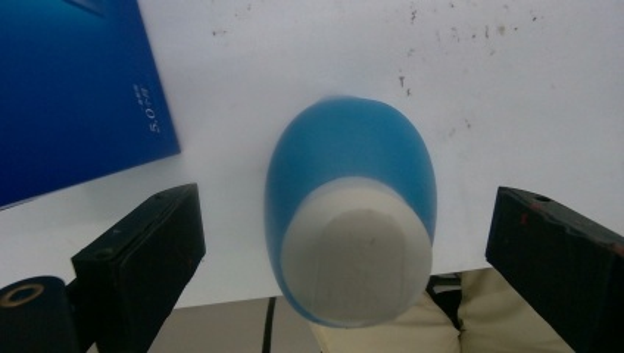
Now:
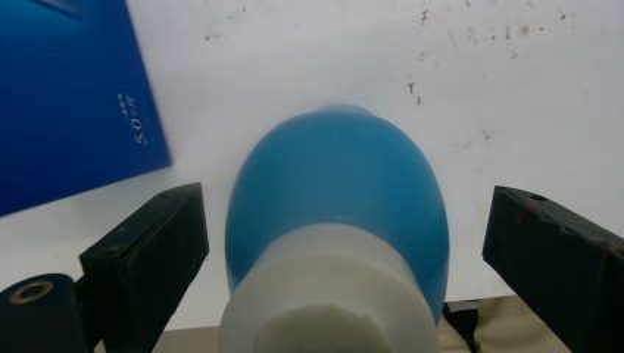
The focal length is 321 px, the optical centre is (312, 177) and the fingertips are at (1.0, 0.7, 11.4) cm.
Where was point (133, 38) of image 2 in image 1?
[143, 34]
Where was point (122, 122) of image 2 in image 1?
[138, 112]
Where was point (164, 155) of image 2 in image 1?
[173, 143]
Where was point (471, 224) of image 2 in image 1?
[454, 204]
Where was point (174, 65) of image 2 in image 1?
[183, 59]
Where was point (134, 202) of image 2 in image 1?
[144, 188]
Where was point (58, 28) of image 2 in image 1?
[85, 26]
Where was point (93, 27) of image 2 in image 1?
[112, 23]
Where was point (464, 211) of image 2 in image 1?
[449, 192]
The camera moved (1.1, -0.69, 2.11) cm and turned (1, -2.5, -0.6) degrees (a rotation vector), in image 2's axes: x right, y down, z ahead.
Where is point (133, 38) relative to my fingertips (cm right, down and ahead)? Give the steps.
In image 1: (143, 34)
Lens distortion: small
Without the rotation = (143, 34) rotated by (-1, 2.5, 0.6) degrees = (163, 42)
Shift in x = 163 - 133 = 30 px
Pixels from centre = 163 - 312 = -149 px
Depth = (focal length × move right - pixels from centre × move ahead) / shift = (321 × 1.1 - (-149) × 2.11) / 30 = (353.1 - (-314.39)) / 30 = 667.49 / 30 = 22.2 cm
Right of the camera = (x - centre x) × depth / focal length = (133 - 312) × 22.2 / 321 = -12.4 cm
Down from the camera = (y - centre y) × depth / focal length = (38 - 177) × 22.2 / 321 = -9.6 cm
From the fingertips = (right, down, depth) - fingertips = (-12.4, -9.6, 22.2) - (1.0, 0.7, 11.4) = (-13.4, -10.3, 10.8) cm
Would closing now pinch that exact spot? no
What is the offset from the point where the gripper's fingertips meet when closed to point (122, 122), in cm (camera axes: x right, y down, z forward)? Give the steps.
In image 1: (138, 112)
Lens distortion: small
Without the rotation = (138, 112) rotated by (-1, 2.5, 0.6) degrees = (157, 117)
Shift in x = 157 - 122 = 35 px
Pixels from centre = 157 - 312 = -155 px
Depth = (focal length × move right - pixels from centre × move ahead) / shift = (321 × 1.1 - (-155) × 2.11) / 35 = (353.1 - (-327.05)) / 35 = 680.15 / 35 = 19.4 cm
Right of the camera = (x - centre x) × depth / focal length = (122 - 312) × 19.4 / 321 = -11.5 cm
Down from the camera = (y - centre y) × depth / focal length = (122 - 177) × 19.4 / 321 = -3.3 cm
From the fingertips = (right, down, depth) - fingertips = (-11.5, -3.3, 19.4) - (1.0, 0.7, 11.4) = (-12.5, -4.0, 8.0) cm
Would closing now pinch that exact spot? no
